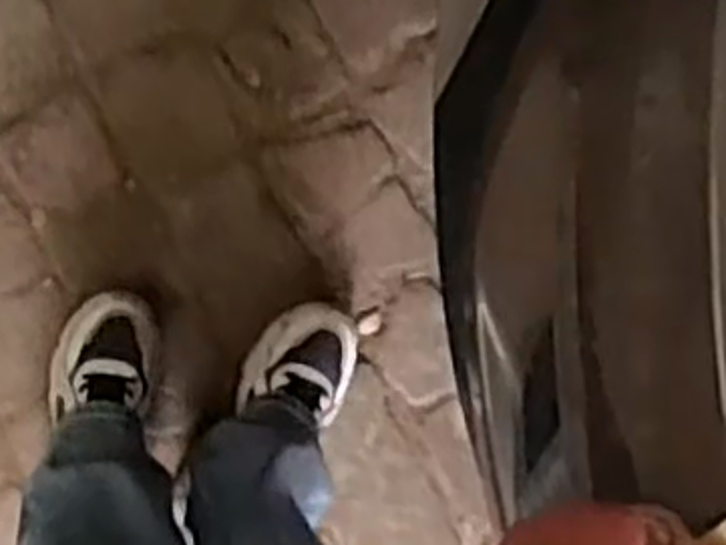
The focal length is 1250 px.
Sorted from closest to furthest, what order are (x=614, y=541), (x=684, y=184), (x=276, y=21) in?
(x=614, y=541)
(x=684, y=184)
(x=276, y=21)

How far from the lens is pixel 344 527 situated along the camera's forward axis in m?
1.289

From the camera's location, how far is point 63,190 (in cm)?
120.3

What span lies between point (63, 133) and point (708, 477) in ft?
2.511

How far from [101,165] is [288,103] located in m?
0.196

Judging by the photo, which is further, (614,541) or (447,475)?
(447,475)

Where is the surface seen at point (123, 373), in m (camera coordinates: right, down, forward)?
(-0.230, 0.098, 1.192)

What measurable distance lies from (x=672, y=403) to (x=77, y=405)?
27.60 inches

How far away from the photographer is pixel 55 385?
47.36 inches

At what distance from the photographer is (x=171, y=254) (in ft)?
4.007

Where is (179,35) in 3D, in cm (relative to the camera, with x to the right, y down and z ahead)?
(-17.8, -23.3, 120.7)

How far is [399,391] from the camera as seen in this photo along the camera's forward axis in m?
1.292

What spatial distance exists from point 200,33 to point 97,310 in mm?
291

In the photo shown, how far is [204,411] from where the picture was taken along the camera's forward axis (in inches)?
49.38

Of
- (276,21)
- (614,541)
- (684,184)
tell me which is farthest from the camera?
(276,21)

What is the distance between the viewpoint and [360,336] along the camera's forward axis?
1.276 meters

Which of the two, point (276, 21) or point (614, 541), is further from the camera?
point (276, 21)

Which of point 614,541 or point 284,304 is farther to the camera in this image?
point 284,304

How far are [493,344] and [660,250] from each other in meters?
0.253

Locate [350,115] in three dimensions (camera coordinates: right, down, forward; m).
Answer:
(-0.013, -0.157, 1.256)

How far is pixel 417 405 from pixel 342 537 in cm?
15.3

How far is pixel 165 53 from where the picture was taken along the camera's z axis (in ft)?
3.941

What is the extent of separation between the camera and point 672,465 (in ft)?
2.049
